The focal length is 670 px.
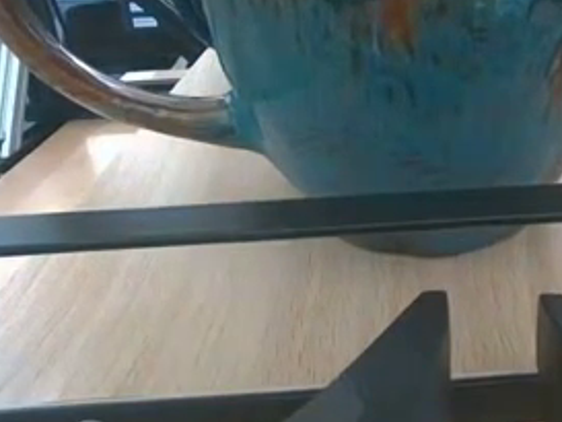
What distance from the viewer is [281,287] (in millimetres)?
164

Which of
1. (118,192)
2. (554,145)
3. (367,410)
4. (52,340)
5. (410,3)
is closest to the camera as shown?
(367,410)

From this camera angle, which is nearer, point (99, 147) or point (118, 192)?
point (118, 192)

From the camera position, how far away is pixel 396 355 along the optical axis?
3.24 inches

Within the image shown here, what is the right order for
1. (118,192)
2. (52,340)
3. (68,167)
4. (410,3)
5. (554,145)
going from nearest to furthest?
1. (410,3)
2. (554,145)
3. (52,340)
4. (118,192)
5. (68,167)

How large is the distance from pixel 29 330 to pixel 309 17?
9.5 cm

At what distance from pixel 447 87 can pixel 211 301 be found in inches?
3.02

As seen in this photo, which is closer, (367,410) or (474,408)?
(367,410)

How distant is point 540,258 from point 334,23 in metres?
0.077

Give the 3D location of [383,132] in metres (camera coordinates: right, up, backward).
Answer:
(0.020, 0.015, -0.131)

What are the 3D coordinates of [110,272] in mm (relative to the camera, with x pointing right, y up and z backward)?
(-42, -16, -181)

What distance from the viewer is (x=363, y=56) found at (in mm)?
122

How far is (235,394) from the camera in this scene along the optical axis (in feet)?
0.442

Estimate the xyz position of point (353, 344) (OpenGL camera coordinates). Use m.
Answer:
(0.016, -0.028, -0.142)

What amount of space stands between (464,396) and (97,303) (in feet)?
0.296

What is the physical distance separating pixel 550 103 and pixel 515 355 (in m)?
0.051

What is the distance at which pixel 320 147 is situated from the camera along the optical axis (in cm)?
14.1

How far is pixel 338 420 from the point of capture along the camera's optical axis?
6.7 cm

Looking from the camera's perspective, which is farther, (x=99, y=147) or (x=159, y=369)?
(x=99, y=147)

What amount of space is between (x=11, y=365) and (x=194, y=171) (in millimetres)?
81

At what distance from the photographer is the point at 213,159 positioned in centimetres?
21.8

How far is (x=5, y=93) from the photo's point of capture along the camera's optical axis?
2.320 ft

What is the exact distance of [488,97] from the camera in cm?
12.3
